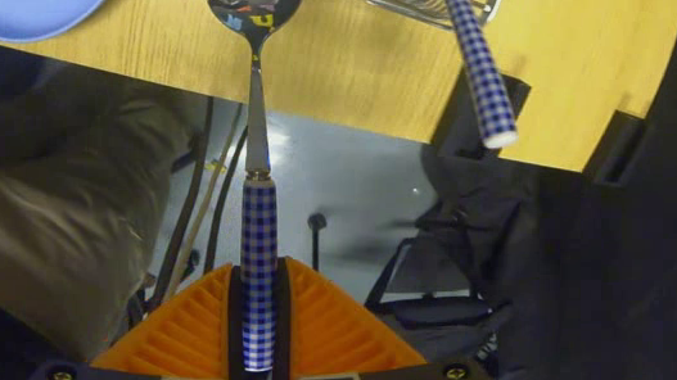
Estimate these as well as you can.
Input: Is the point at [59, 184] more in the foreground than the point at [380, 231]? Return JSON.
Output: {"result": true}
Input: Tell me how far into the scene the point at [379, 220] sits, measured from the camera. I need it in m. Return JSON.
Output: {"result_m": 1.376}
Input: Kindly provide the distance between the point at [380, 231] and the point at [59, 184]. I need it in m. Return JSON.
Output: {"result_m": 1.151}
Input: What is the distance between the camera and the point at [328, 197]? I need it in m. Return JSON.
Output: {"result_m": 1.316}
